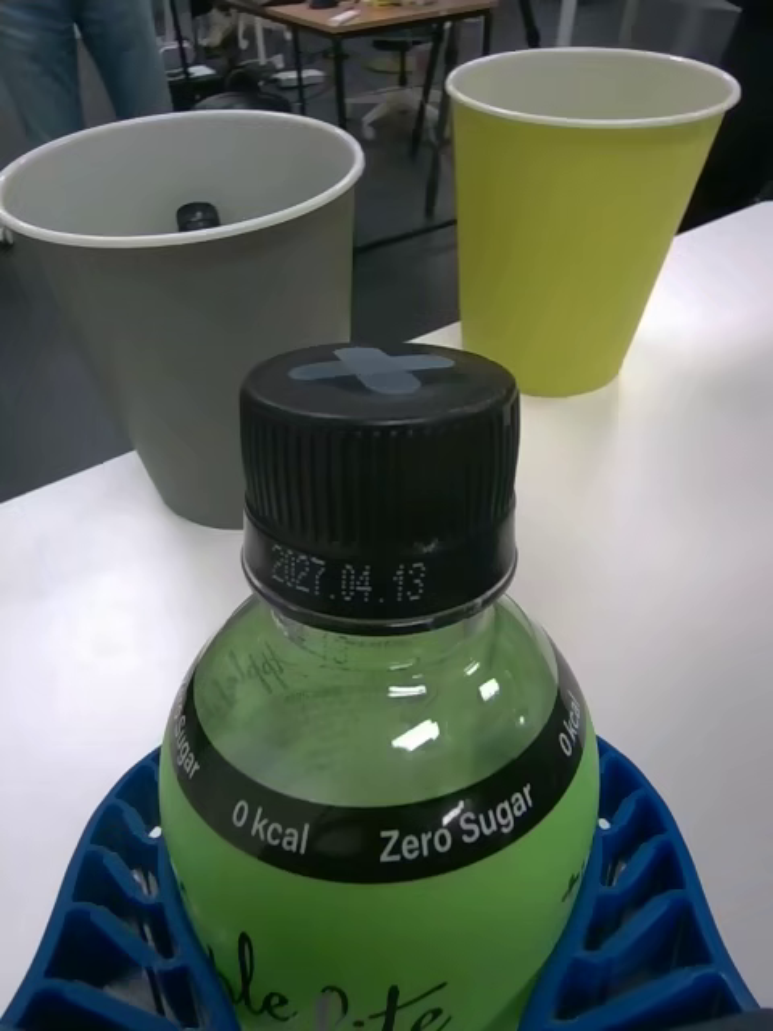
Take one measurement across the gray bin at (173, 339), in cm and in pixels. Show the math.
Physical span ≈ 17.0 cm
Edges: (93, 363), (352, 210)
Span in pixels = √((352 - 93)² + (363 - 210)²) = 301 px
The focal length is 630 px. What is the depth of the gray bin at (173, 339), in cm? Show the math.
Distance from the camera = focal length × physical span / span in pixels = 630 × 17.0 / 301 = 35.6 cm
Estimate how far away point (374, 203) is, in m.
2.712
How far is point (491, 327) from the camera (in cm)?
54.9
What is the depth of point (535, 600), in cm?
42.5
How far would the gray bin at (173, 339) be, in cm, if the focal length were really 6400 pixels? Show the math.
Distance from the camera = focal length × physical span / span in pixels = 6400 × 17.0 / 301 = 361.5 cm
